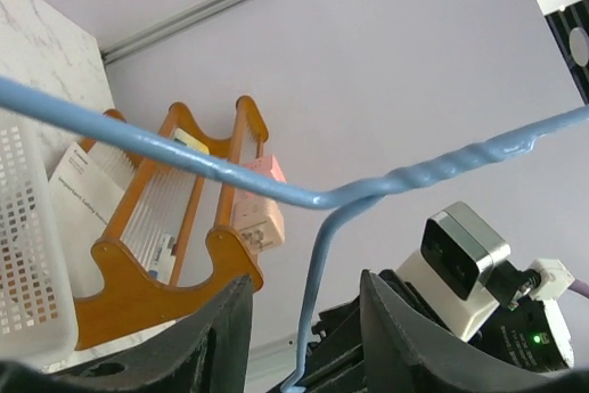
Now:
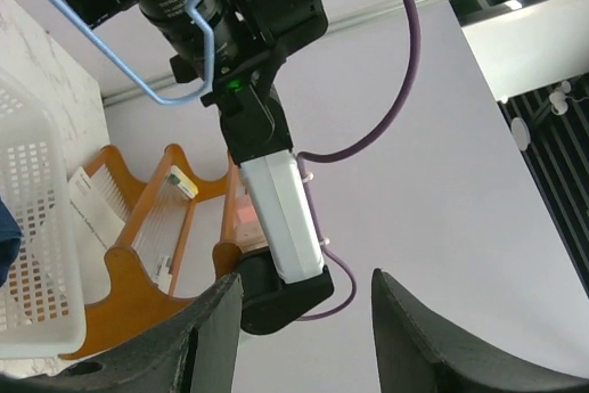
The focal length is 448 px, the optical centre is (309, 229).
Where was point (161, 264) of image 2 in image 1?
[161, 247]
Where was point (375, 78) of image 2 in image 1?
[399, 4]
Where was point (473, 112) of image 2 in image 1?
[517, 37]
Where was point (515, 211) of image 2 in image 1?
[566, 154]
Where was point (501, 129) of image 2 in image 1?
[552, 56]
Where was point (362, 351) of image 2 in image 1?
hidden
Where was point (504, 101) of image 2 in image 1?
[561, 10]
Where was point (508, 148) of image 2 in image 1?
[559, 79]
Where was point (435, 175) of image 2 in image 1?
[471, 118]
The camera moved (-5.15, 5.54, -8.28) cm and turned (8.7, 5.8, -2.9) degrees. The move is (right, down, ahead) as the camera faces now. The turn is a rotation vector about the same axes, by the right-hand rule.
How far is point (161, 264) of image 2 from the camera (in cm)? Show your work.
In image 1: (161, 247)
Lens distortion: small
Without the rotation = (161, 247) rotated by (-8.7, -5.8, 2.9) degrees = (103, 309)
Disparity in x = 103 - 161 = -58 px
Pixels from centre = 103 - 309 = -206 px
Depth = (focal length × move right - pixels from centre × move ahead) / disparity = (448 × (-5.15) - (-206) × (-8.28)) / (-58) = (-2307.2 - 1705.68) / (-58) = -4012.88 / (-58) = 69.2 cm
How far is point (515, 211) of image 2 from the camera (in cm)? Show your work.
In image 1: (566, 154)
Lens distortion: small
Without the rotation = (566, 154) rotated by (-8.7, -5.8, 2.9) degrees = (508, 236)
Disparity in y = 236 - 211 = 25 px
Pixels from centre = 236 - 229 = 7 px
Depth = (focal length × move down - pixels from centre × move ahead) / disparity = (448 × 5.54 - 7 × (-8.28)) / 25 = (2481.92 - (-57.96)) / 25 = 2539.88 / 25 = 101.6 cm
